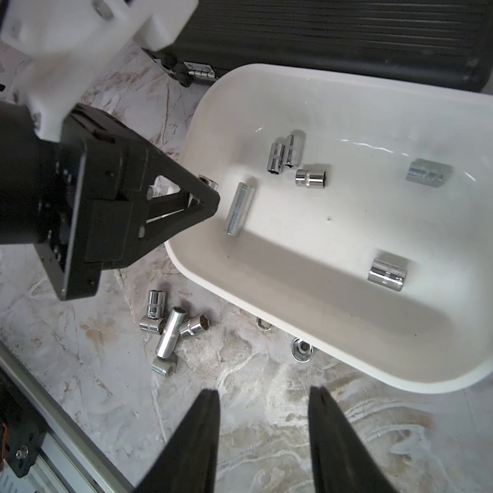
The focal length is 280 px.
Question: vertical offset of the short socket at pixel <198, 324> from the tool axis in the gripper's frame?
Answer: 9.6 centimeters down.

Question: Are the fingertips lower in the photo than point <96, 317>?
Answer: Yes.

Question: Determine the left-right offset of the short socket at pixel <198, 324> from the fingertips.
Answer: 6.6 centimeters left.

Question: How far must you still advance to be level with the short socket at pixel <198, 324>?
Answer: 14.4 centimeters.

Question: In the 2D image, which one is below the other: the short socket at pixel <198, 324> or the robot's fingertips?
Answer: The robot's fingertips.

